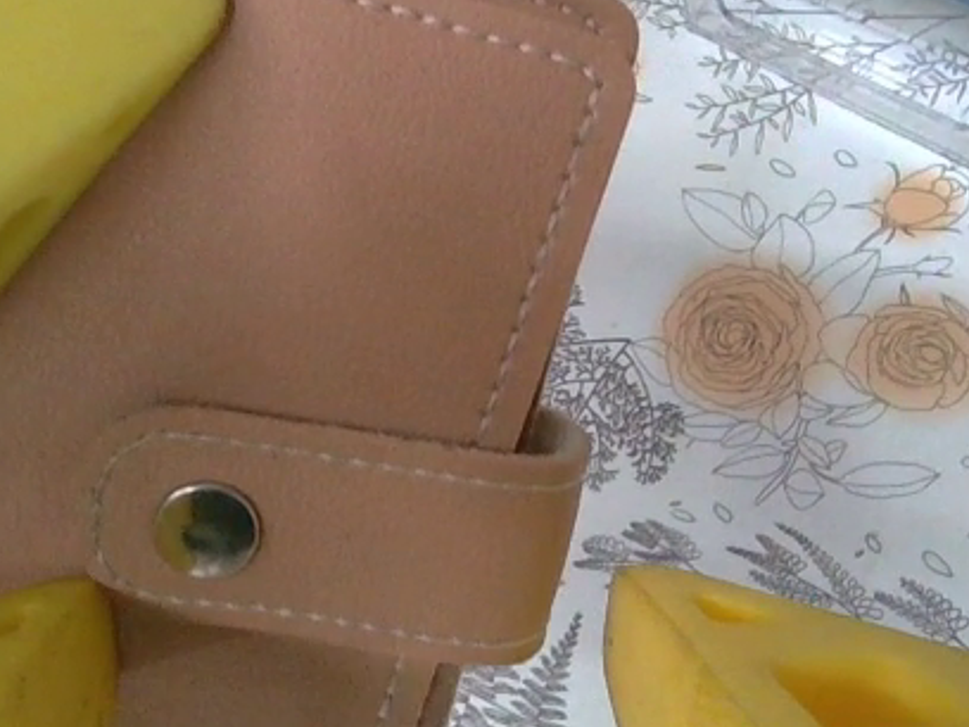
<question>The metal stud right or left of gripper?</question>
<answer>left</answer>
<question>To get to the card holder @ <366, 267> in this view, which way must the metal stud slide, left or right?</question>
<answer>right</answer>
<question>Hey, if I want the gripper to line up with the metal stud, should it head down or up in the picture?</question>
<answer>up</answer>
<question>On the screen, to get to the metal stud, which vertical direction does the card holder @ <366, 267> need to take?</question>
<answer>down</answer>
